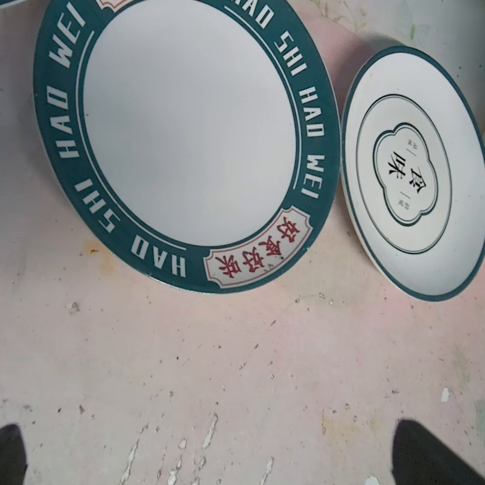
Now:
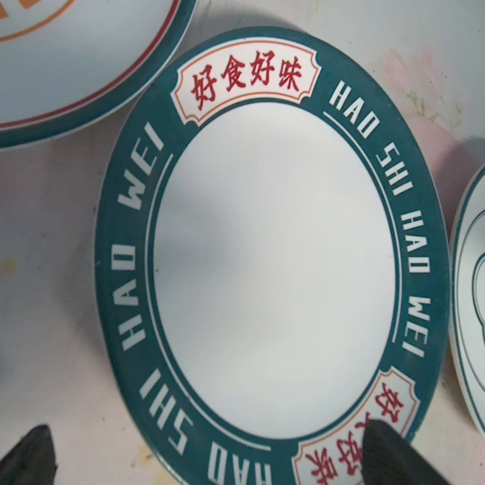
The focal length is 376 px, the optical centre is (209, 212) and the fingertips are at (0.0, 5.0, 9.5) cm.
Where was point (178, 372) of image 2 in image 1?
[107, 185]
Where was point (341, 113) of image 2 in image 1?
[240, 7]
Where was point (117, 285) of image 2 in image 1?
[53, 115]
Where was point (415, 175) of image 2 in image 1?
[308, 57]
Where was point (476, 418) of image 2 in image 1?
[372, 257]
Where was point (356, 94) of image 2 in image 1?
out of view
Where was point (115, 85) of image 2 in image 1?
out of view
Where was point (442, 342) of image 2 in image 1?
[334, 187]
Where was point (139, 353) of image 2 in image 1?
[74, 164]
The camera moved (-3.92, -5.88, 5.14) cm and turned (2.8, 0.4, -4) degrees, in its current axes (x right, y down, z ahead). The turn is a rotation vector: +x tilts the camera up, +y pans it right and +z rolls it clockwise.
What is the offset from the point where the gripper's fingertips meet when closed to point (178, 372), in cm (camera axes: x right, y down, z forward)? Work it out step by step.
Match in image 1: (107, 185)
Lens distortion: small, but non-square pixels can throw off triangulation
Estimated depth ≈ 13.4 cm
Right of the camera ≈ -1.1 cm
Down from the camera ≈ 5.3 cm
Offset = (right, down, depth) - fingertips = (-1.1, 5.3, 13.4) - (0.0, 5.0, 9.5) = (-1.1, 0.3, 3.9) cm
Between the fingers? no
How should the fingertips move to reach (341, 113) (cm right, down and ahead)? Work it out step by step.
Match in image 1: (240, 7)
Lens distortion: small
Without the rotation = (240, 7) rotated by (-2.8, -0.4, 4) degrees = (250, 33)
Disparity in x = 250 - 341 = -91 px
Pixels from centre = 250 - 209 = 41 px
Depth = (focal length * move right - pixels from centre * move ahead) / disparity = (376 * (-3.92) - 41 * 5.14) / (-91) = (-1473.92 - 210.74) / (-91) = -1684.66 / (-91) = 18.5 cm
Right of the camera ≈ 6.5 cm
Down from the camera ≈ -4.5 cm
Offset = (right, down, depth) - fingertips = (6.5, -4.5, 18.5) - (0.0, 5.0, 9.5) = (6.5, -9.5, 9.0) cm
Between the fingers? no
